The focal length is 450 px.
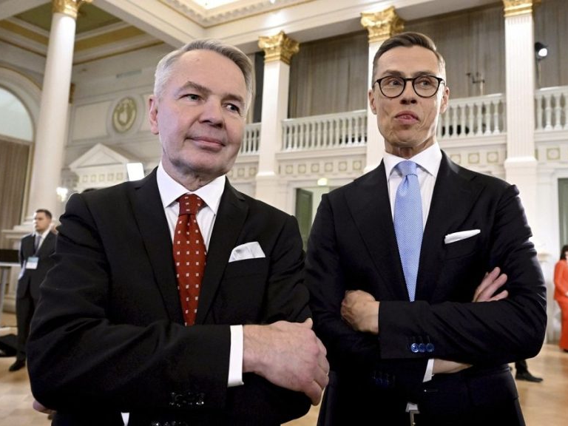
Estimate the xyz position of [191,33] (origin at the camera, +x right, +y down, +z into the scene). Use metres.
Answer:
(-2.20, -4.27, 10.90)

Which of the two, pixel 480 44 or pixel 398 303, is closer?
pixel 398 303

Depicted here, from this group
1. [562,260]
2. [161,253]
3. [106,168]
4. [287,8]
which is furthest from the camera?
[106,168]

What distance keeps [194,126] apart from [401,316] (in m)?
0.71

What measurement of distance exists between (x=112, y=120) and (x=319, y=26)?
6.68 meters

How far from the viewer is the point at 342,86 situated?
11467 millimetres

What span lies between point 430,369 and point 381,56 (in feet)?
3.12

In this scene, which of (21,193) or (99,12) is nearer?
(99,12)

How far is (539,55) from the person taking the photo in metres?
8.42

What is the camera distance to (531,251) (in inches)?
49.0

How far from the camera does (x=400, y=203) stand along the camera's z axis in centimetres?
136

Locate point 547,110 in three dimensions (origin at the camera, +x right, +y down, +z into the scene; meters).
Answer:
(4.57, -1.78, 7.66)

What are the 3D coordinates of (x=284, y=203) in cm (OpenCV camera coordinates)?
(1, -22, 1013)

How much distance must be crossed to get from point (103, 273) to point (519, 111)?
827cm

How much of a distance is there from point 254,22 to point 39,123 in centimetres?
521

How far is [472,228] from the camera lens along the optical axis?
1.26 metres

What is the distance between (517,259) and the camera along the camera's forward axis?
1.22 meters

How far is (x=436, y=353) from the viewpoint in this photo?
113 cm

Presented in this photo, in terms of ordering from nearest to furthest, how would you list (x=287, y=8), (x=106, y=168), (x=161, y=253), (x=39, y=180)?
(x=161, y=253)
(x=39, y=180)
(x=287, y=8)
(x=106, y=168)

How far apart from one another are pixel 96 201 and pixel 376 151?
8.16 meters

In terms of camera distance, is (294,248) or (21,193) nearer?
(294,248)

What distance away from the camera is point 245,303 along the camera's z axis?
3.52 ft

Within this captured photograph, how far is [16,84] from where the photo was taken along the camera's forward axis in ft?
41.6
